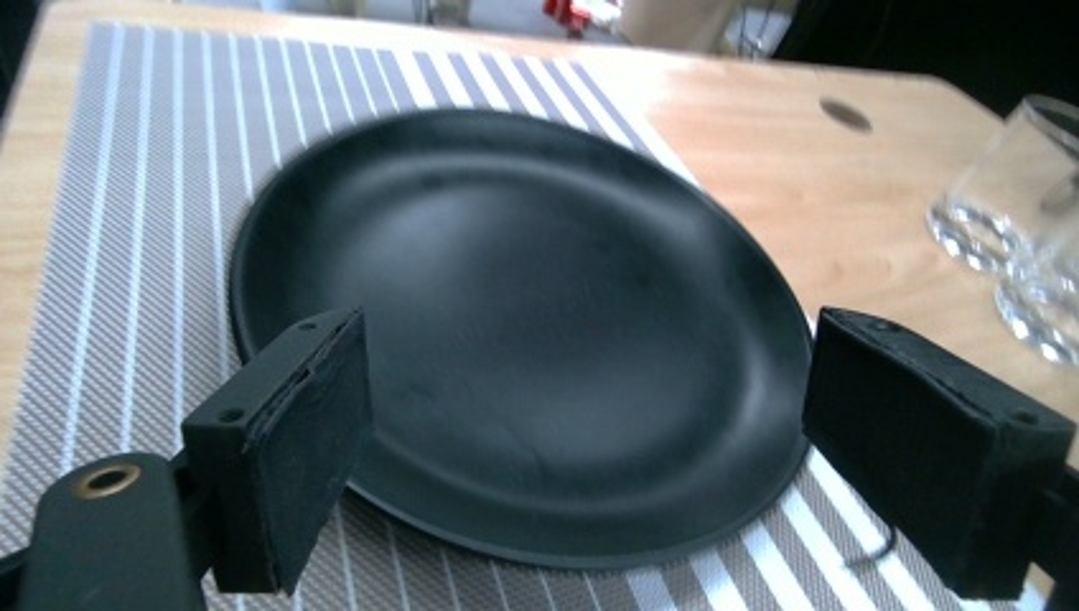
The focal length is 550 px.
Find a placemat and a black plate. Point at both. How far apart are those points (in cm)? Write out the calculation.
Placemat: pixel (204, 105), depth ~ 25.8 cm
Black plate: pixel (589, 332), depth ~ 21.8 cm
Gap across the image ~ 20.5 cm
Depth gap = 25.8 - 21.8 = 4.0 cm
Distance = sqrt(gap across the image**2 + depth gap**2) = sqrt(20.5**2 + 4.0**2) = 20.9 cm
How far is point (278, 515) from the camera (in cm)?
6.4
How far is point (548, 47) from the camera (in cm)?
40.3
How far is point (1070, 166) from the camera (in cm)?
29.8
